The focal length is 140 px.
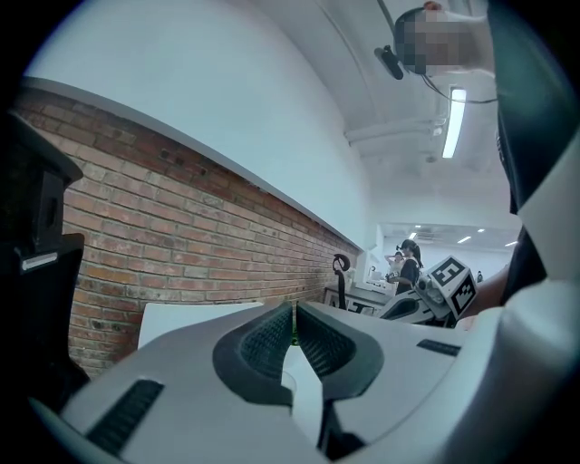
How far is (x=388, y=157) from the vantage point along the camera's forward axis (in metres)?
2.151

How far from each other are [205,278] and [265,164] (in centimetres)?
66.4

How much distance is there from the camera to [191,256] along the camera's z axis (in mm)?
546

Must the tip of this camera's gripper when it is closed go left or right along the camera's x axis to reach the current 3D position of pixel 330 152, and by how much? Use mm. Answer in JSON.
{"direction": "right", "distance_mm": 390}

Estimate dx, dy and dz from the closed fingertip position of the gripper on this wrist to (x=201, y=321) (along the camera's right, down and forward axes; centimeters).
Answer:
(-37.4, 30.7, 32.9)

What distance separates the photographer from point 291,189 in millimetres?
850

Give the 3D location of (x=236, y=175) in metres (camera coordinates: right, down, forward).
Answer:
(-0.307, -0.322, 0.702)

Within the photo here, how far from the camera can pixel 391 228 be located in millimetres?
5640

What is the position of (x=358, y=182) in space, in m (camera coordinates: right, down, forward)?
(1.131, -0.856, 2.119)

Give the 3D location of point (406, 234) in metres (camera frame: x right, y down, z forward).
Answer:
(5.676, 0.073, 5.627)

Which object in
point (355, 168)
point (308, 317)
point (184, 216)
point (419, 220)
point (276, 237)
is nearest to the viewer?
point (308, 317)

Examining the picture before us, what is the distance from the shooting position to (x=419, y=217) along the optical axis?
2235mm

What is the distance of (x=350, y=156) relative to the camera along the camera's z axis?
5.881ft

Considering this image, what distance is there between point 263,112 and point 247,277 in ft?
3.216

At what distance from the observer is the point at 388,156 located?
2.119 meters

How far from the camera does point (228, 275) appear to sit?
695mm

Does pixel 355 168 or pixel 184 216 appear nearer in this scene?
pixel 184 216

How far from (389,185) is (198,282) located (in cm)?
382.8

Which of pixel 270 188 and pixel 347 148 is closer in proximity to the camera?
pixel 270 188

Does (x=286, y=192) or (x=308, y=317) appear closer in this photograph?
(x=308, y=317)

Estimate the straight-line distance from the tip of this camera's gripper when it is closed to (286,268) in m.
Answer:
0.982

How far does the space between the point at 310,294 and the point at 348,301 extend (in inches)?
19.04

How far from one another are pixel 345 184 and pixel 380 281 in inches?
118.56

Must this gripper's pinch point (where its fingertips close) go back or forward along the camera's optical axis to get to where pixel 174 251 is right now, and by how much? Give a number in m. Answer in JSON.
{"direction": "forward", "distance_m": 0.376}

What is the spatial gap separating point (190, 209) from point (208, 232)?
0.451 ft

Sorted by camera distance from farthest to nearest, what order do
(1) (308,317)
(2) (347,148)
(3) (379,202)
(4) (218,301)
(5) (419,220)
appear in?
(3) (379,202), (5) (419,220), (2) (347,148), (4) (218,301), (1) (308,317)

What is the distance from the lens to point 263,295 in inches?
34.75
